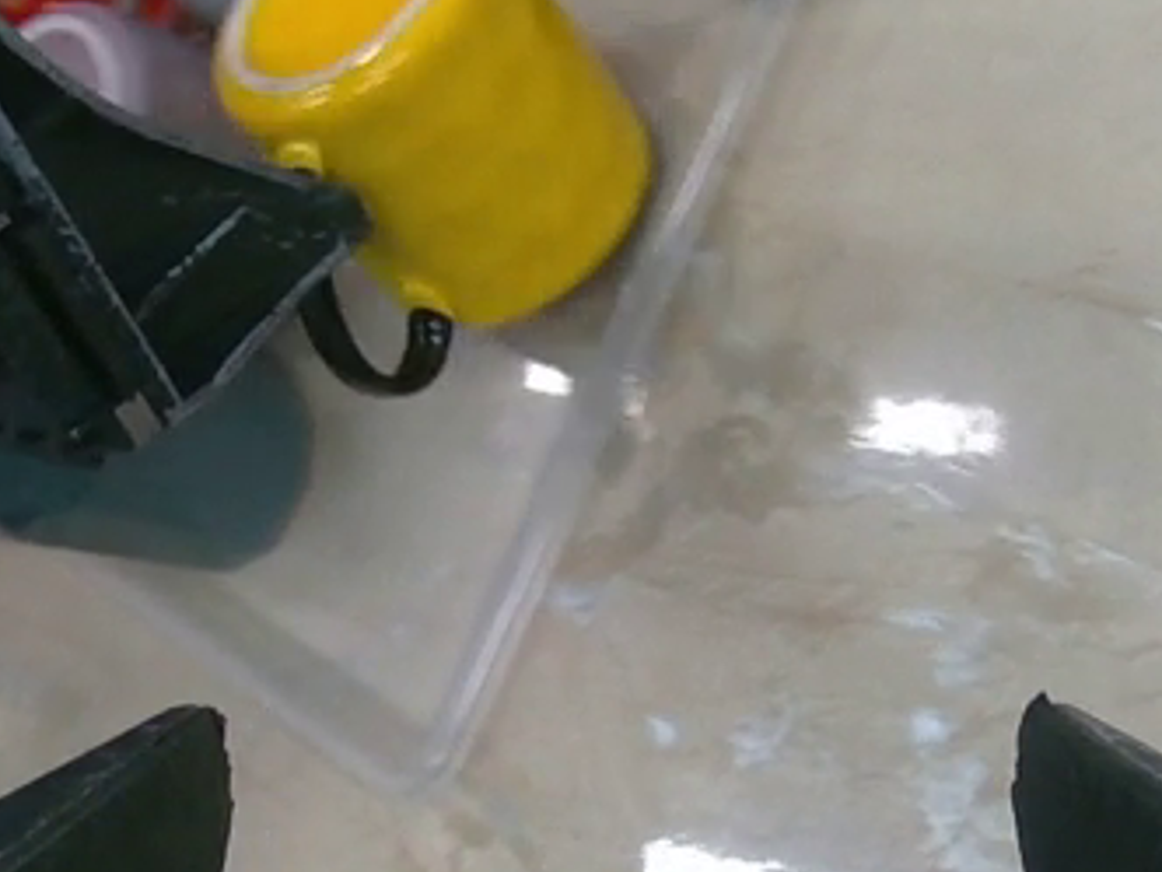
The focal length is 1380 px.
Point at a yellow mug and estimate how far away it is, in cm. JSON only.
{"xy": [397, 57], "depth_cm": 31.6}
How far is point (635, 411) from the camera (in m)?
0.398
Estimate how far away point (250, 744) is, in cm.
46.4
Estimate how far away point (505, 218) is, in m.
0.351
